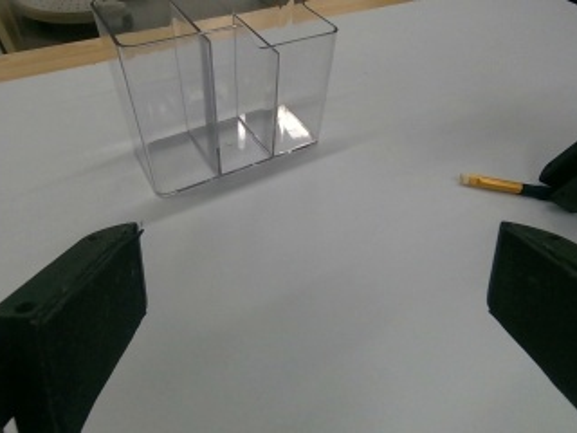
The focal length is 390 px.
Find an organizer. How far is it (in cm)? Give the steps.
Position in the image: (220, 65)
Edges: (124, 100), (334, 36)
Apparent size = √((334 - 124)² + (100 - 36)²) = 220 px
Actual size ≈ 12.8 cm
Depth = focal length · actual size / apparent size = 390 · 12.8 / 220 = 22.7 cm
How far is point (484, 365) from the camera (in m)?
0.192
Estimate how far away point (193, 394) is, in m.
0.177
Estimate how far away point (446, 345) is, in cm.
19.8
